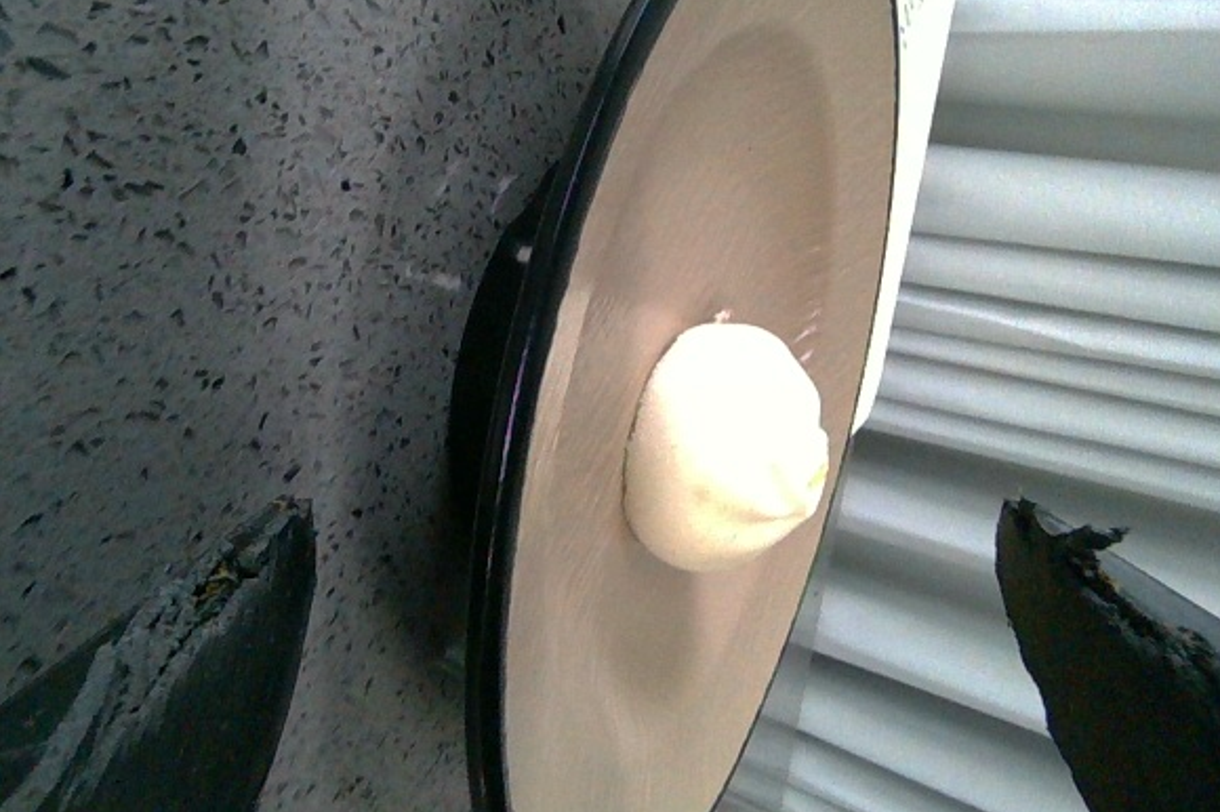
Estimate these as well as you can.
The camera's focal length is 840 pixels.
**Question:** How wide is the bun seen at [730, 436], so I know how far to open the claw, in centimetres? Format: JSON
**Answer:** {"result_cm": 4.4}

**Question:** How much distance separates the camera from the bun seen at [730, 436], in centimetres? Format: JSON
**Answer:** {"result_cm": 17.2}

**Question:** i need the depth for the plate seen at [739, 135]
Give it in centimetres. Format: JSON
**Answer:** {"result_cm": 20.0}

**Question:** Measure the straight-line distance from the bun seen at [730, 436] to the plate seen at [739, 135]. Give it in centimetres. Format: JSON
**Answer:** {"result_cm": 7.4}

